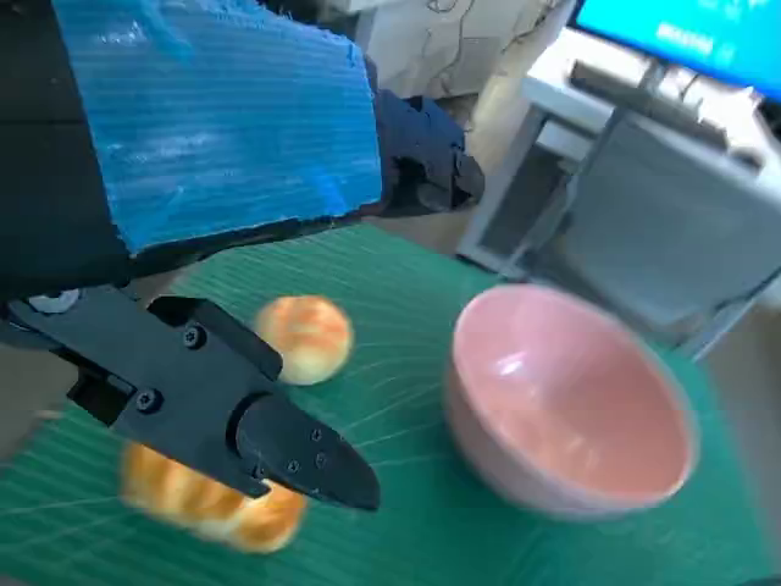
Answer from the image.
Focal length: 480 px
Point to a bowl, then give the depth in centimeters. Write 'N/A' for anything that's not in the picture. (569, 408), 43.3 cm
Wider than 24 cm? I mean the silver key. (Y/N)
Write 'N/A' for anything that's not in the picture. N/A
Give the pixel coordinates of the long bread. Write 'N/A' for anything that's not in the picture. (206, 507)
